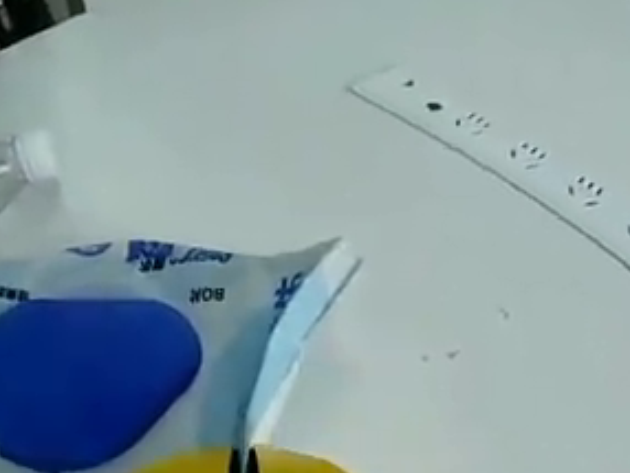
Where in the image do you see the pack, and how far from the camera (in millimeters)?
[87,375], 148 millimeters

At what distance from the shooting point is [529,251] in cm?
20.7

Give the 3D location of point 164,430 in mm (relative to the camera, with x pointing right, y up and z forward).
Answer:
(-46, -62, 133)

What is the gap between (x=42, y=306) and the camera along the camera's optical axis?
173 millimetres

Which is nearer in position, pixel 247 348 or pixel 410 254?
pixel 247 348

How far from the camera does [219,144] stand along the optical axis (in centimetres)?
27.8

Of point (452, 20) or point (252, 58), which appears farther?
point (452, 20)

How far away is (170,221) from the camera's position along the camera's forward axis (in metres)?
0.232

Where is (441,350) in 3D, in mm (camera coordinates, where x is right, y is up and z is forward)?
(51, -44, 175)

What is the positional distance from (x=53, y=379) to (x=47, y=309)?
37 mm

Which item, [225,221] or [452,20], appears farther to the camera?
[452,20]

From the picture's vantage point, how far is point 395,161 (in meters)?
0.256

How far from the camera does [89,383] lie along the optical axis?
0.146m

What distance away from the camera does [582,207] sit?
225 millimetres

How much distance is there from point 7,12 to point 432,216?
72.6 cm

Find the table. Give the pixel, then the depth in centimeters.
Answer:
(538, 386), 16.0 centimeters

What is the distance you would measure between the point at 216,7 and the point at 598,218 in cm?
44.5

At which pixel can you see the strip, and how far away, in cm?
(549, 166), 25.0 cm

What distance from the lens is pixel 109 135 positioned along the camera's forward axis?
0.297m

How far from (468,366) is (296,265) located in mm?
78
